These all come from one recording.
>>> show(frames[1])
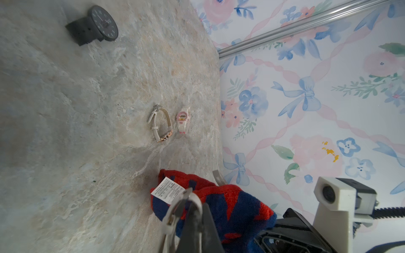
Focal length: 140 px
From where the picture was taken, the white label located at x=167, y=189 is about 21.3 centimetres away.
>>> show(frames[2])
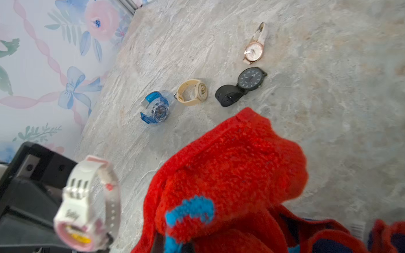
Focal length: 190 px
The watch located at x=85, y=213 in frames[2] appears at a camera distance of 10.7 centimetres.
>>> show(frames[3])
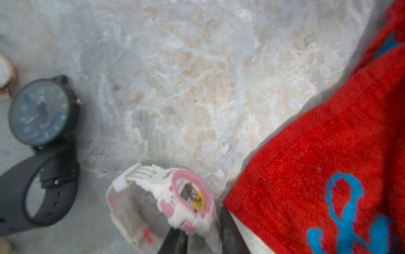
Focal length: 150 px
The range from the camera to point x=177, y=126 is 10.1 centimetres.
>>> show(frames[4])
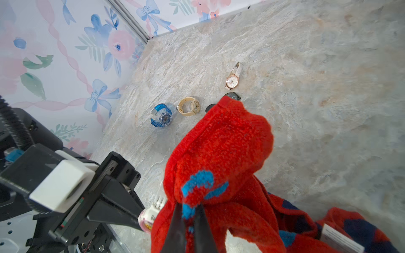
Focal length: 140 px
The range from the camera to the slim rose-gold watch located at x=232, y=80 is 34.9 centimetres.
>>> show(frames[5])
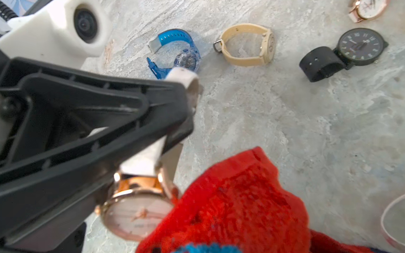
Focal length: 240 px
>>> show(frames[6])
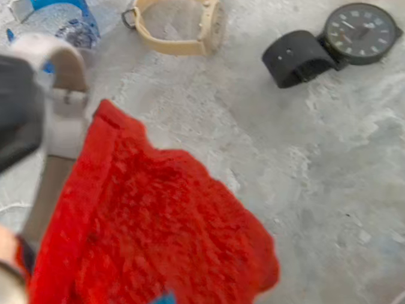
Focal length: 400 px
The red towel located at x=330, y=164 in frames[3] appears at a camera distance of 8.7 centimetres.
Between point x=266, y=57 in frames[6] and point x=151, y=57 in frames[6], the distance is 8.8 centimetres.
